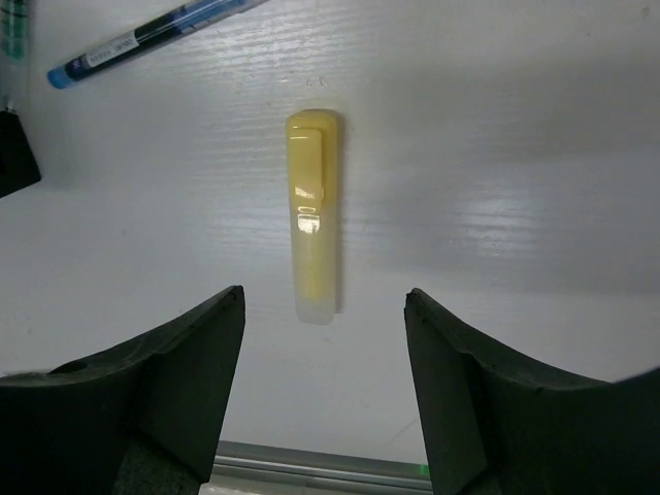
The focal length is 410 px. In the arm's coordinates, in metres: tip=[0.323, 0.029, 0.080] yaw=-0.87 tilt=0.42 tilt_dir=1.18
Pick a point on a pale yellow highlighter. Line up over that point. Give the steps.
Pale yellow highlighter: at (312, 217)
Where the gripper would land: (356, 218)
Gap right in the picture ≈ -0.020 m
Gap up in the picture ≈ 0.005 m
Picture right, in the arm's axes = (cos(yaw), sin(yaw)) = (cos(-0.87), sin(-0.87)) = (0.645, -0.764)
Picture up, in the arm's axes = (-sin(yaw), cos(yaw)) = (0.764, 0.645)
Move = gap right × picture right + gap up × picture up = -0.020 × (0.645, -0.764) + 0.005 × (0.764, 0.645) = (-0.009, 0.019) m
Goal = tip + move = (0.323, 0.029) + (-0.009, 0.019) = (0.314, 0.048) m
Distance to move = √((-0.009)² + 0.019²) = 0.021 m
Lined up already (within 0.02 m)? 0.021 ≥ 0.02, so no
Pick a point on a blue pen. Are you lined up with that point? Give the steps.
Blue pen: at (144, 36)
Where the gripper would land: (356, 218)
Gap right in the picture ≈ -0.095 m
Gap up in the picture ≈ 0.084 m
Picture right, in the arm's axes = (cos(yaw), sin(yaw)) = (cos(-0.87), sin(-0.87)) = (0.645, -0.764)
Picture up, in the arm's axes = (-sin(yaw), cos(yaw)) = (0.764, 0.645)
Move = gap right × picture right + gap up × picture up = -0.095 × (0.645, -0.764) + 0.084 × (0.764, 0.645) = (0.003, 0.127) m
Goal = tip + move = (0.323, 0.029) + (0.003, 0.127) = (0.326, 0.156) m
Distance to move = √(0.003² + 0.127²) = 0.127 m
Lined up (within 0.02 m)? 0.127 ≥ 0.02, so no
